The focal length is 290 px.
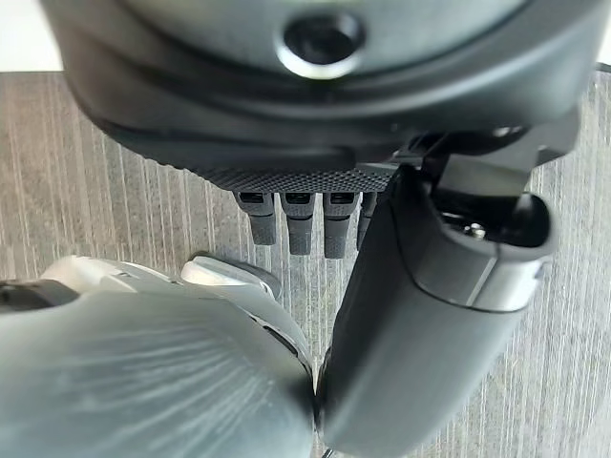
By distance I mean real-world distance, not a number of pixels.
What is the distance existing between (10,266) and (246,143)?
686 millimetres

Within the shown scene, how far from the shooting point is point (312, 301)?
543 millimetres

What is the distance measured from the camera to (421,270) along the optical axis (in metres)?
0.061

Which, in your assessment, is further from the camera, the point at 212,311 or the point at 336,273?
the point at 336,273

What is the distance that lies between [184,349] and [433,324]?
7.4 centimetres

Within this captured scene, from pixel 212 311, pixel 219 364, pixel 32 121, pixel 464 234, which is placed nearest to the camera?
pixel 464 234

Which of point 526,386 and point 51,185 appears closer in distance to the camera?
point 51,185

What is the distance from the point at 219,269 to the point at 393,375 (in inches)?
17.17

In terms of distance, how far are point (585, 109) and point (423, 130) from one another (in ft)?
2.497

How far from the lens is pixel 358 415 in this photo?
8.9 cm

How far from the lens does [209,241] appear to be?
52.7 centimetres

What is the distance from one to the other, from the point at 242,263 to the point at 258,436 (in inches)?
17.08

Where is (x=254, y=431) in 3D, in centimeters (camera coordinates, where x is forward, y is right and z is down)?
(9.5, -2.1, 6.3)

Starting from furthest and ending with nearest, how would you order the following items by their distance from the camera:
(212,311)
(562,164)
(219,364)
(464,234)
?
(562,164), (212,311), (219,364), (464,234)

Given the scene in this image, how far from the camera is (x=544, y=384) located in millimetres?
651

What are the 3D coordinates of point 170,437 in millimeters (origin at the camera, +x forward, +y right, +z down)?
(75, -38, 51)

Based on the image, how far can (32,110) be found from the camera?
0.479 metres

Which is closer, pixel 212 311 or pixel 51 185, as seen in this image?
pixel 212 311

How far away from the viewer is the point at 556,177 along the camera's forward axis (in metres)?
0.580

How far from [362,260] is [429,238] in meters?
0.021

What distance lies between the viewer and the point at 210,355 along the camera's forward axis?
98mm

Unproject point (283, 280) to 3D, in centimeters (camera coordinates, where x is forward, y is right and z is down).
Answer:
(53.0, -6.7, 7.3)

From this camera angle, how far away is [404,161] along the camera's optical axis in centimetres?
6.6
